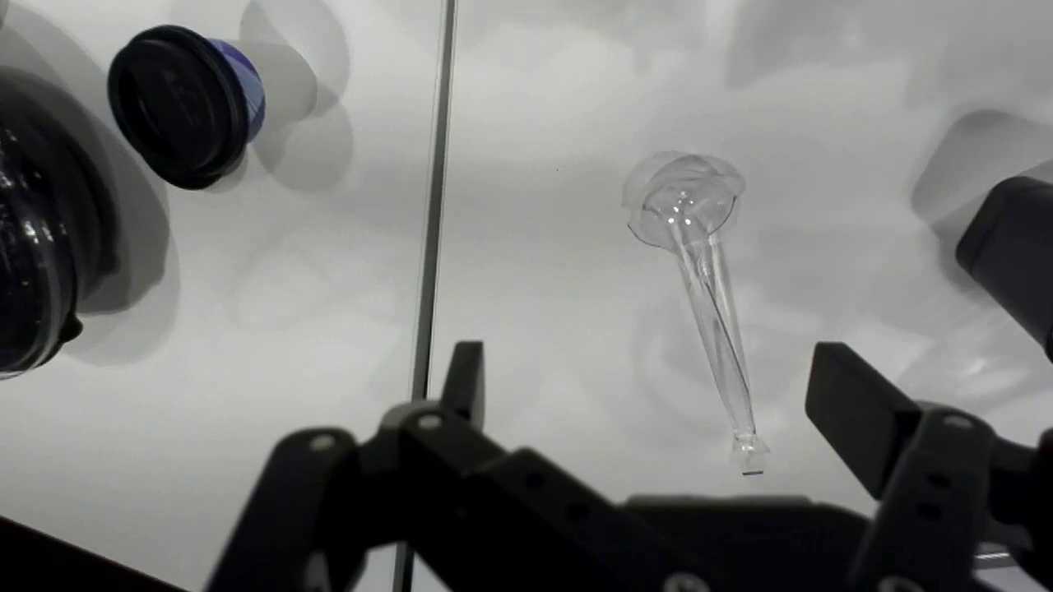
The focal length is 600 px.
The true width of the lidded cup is 79 mm.
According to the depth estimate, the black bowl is 409 mm from the camera.
